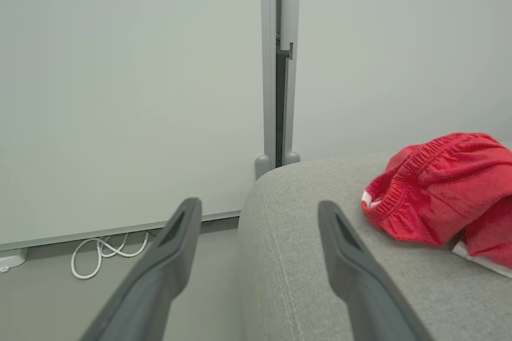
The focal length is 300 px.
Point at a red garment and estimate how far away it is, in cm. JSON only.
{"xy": [456, 184], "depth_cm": 24.1}
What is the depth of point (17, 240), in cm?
73.3
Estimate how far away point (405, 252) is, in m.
0.276
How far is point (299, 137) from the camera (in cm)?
74.9
